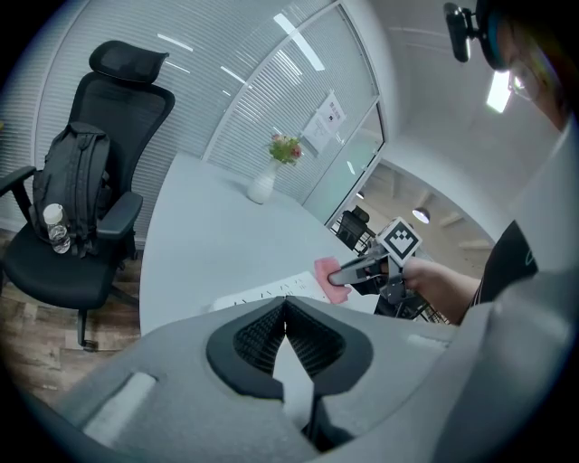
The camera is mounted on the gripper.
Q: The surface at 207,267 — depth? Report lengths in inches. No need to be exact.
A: 8in, roughly.
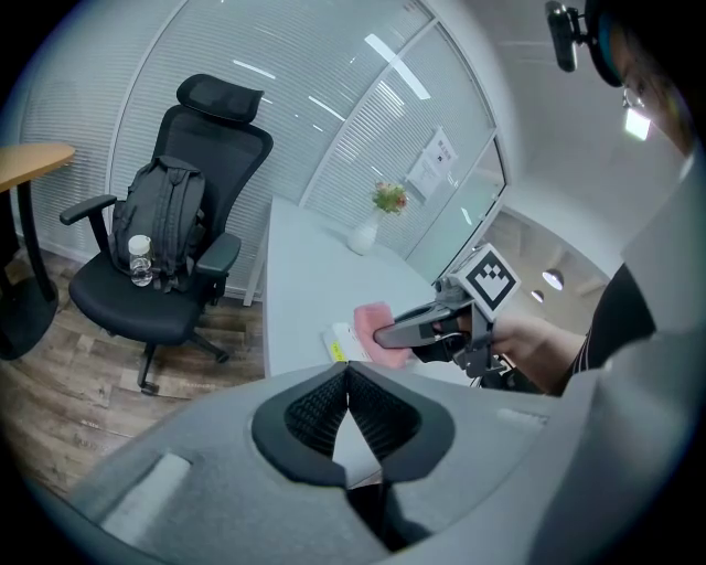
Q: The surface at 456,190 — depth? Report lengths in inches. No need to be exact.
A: 51in, roughly.
